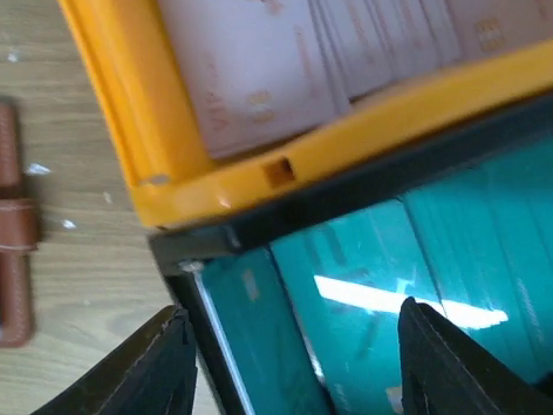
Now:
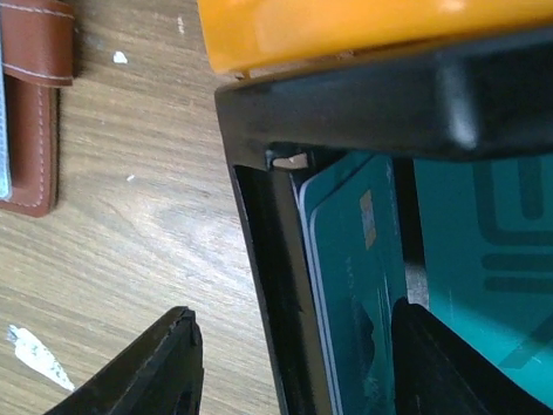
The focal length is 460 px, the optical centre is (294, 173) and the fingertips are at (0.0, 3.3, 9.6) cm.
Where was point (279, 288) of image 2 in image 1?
[205, 342]
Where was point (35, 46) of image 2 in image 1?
[12, 229]
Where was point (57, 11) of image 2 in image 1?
[25, 205]
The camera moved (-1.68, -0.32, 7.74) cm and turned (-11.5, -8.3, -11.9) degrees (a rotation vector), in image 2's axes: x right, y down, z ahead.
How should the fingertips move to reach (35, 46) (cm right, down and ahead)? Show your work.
Same point in image 1: (12, 229)
Lens distortion: small
Without the rotation = (12, 229) rotated by (11.5, 8.3, 11.9) degrees = (99, 87)
Shift in x = 99 − 35 = 64 px
Pixels from centre = 99 − 294 = -195 px
Depth = (focal length × move right − pixels from centre × move ahead) / shift = (460 × (-1.68) − (-195) × 7.74) / 64 = (-772.8 − (-1509.3)) / 64 = 736.5 / 64 = 11.5 cm
Right of the camera = (x − centre x) × depth / focal length = (35 − 294) × 11.5 / 460 = -6.5 cm
Down from the camera = (y − centre y) × depth / focal length = (46 − 173) × 11.5 / 460 = -3.2 cm
Offset = (right, down, depth) − fingertips = (-6.5, -3.2, 11.5) − (0.0, 3.3, 9.6) = (-6.5, -6.5, 1.9) cm
Between the fingers? no
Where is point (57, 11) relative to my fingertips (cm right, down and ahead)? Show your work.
Same point in image 1: (25, 205)
Lens distortion: small
Without the rotation = (25, 205) rotated by (11.5, 8.3, 11.9) degrees = (113, 67)
Shift in x = 113 − 57 = 56 px
Pixels from centre = 113 − 294 = -181 px
Depth = (focal length × move right − pixels from centre × move ahead) / shift = (460 × (-1.68) − (-181) × 7.74) / 56 = (-772.8 − (-1400.94)) / 56 = 628.14 / 56 = 11.2 cm
Right of the camera = (x − centre x) × depth / focal length = (57 − 294) × 11.2 / 460 = -5.8 cm
Down from the camera = (y − centre y) × depth / focal length = (11 − 173) × 11.2 / 460 = -3.9 cm
Offset = (right, down, depth) − fingertips = (-5.8, -3.9, 11.2) − (0.0, 3.3, 9.6) = (-5.8, -7.2, 1.6) cm
Between the fingers? no
